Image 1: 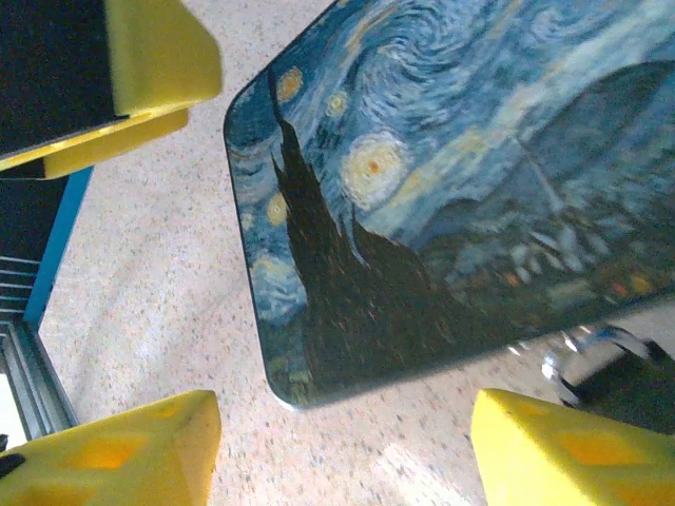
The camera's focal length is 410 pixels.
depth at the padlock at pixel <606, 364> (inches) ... 4.7
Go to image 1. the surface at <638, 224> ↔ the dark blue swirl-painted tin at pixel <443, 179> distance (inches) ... 1.7
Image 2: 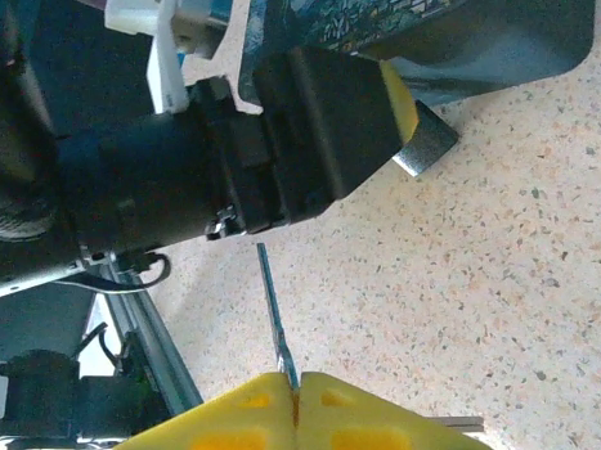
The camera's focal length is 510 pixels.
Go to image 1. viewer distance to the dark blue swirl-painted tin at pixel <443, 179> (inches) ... 4.3
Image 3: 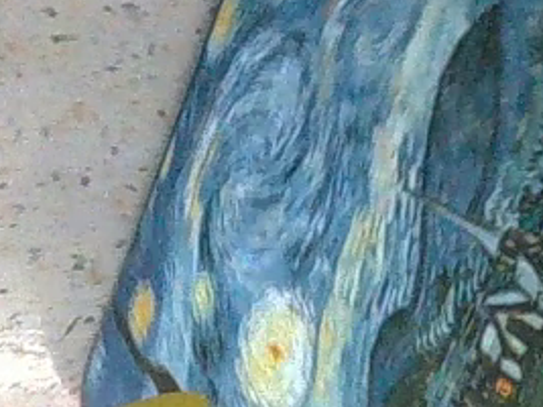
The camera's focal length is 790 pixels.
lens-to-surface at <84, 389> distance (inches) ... 8.3
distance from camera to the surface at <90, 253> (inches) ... 7.9
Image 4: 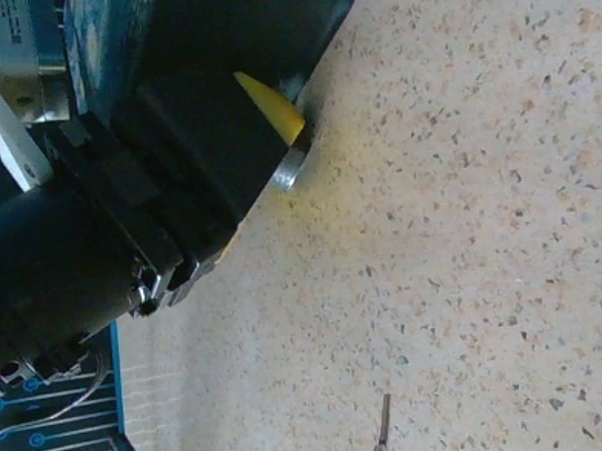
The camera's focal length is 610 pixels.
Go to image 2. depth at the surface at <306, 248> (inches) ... 13.6
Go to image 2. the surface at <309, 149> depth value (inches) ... 7.5
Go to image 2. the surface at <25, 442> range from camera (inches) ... 17.1
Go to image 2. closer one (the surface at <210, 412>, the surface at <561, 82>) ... surface at <210, 412>
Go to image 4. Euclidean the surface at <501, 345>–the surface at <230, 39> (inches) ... 5.9
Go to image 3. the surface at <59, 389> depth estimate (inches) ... 8.3
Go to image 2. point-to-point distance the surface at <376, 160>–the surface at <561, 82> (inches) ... 3.6
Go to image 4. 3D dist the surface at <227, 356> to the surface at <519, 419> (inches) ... 9.8
